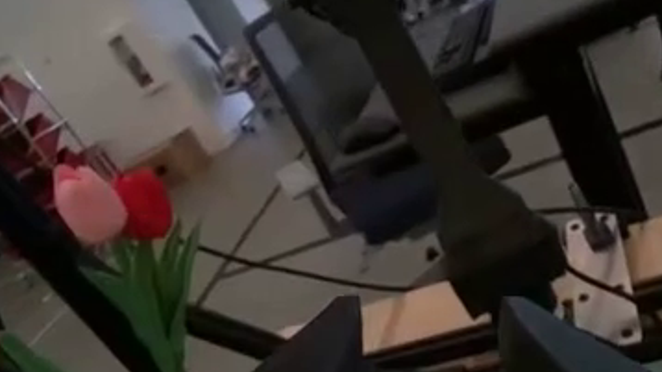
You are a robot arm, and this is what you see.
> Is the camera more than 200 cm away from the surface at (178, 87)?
Yes
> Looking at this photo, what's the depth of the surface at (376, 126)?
Roughly 101 cm
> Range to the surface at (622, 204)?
Roughly 93 cm
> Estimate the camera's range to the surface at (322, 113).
Roughly 188 cm
